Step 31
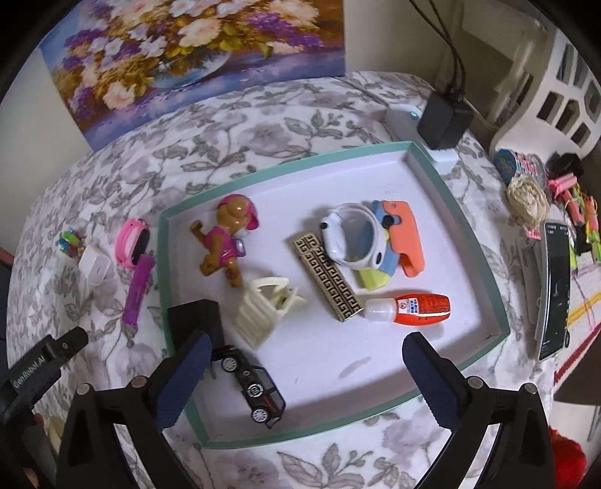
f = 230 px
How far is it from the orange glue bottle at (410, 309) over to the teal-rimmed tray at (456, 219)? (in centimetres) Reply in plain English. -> Straight-line distance, the orange glue bottle at (410, 309) to the teal-rimmed tray at (456, 219): 11.2 cm.
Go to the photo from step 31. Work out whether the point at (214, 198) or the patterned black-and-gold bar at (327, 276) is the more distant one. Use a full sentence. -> Between the point at (214, 198) and the patterned black-and-gold bar at (327, 276), the more distant from the lens is the point at (214, 198).
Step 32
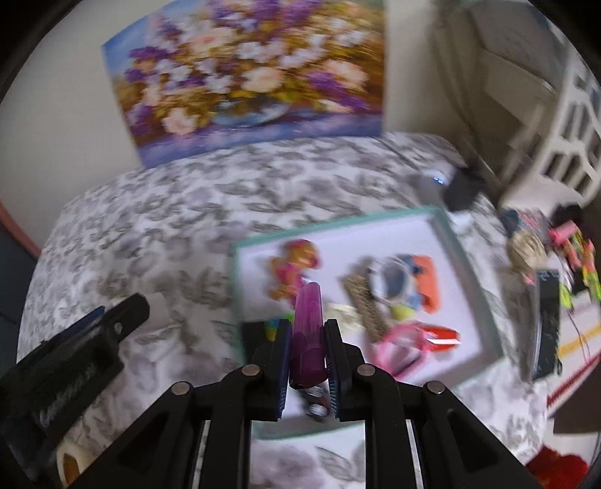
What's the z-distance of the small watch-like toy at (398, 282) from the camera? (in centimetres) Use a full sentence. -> The small watch-like toy at (398, 282) sits 25.3 cm from the camera.
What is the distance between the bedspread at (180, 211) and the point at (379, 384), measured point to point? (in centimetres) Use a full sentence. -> The segment joining the bedspread at (180, 211) and the point at (379, 384) has a length of 40.8 cm.
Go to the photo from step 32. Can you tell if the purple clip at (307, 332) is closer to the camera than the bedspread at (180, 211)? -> yes
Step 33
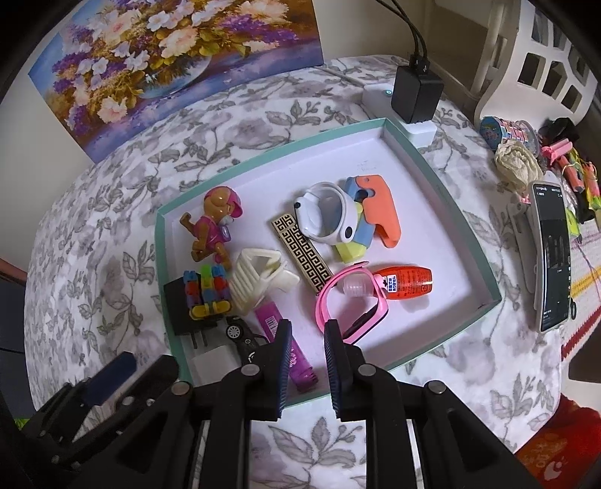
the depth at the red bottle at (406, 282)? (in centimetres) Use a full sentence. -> From the viewpoint of this photo, the red bottle at (406, 282) is 17.4 cm away.
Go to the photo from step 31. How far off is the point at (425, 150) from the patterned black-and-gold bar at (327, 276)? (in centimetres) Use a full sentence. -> In the real scene, the patterned black-and-gold bar at (327, 276) and the point at (425, 150) are separated by 19.2 cm, point to point.
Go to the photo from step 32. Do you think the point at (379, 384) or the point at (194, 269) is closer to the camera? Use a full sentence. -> Comparing the point at (379, 384) with the point at (194, 269), the nearer to the camera is the point at (379, 384).
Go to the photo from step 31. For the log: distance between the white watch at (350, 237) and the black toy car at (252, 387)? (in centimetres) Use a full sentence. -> The white watch at (350, 237) and the black toy car at (252, 387) are 14.6 cm apart.
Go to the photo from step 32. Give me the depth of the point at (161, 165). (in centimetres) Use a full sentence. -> The distance from the camera to the point at (161, 165) is 45.8 cm.
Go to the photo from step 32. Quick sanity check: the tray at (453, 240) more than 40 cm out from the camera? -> no
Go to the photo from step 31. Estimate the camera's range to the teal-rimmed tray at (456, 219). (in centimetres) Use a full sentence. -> The distance between the lens and the teal-rimmed tray at (456, 219) is 19.7 cm.
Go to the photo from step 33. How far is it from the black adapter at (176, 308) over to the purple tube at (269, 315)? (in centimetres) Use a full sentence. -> The purple tube at (269, 315) lies at a distance from the black adapter at (176, 308) of about 8.8 cm.
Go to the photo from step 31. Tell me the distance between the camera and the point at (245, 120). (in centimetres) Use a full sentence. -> Judging by eye, the point at (245, 120) is 28.4 cm from the camera.
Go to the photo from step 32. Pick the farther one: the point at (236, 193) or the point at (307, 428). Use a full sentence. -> Of the point at (236, 193) and the point at (307, 428), the camera is farther from the point at (236, 193).
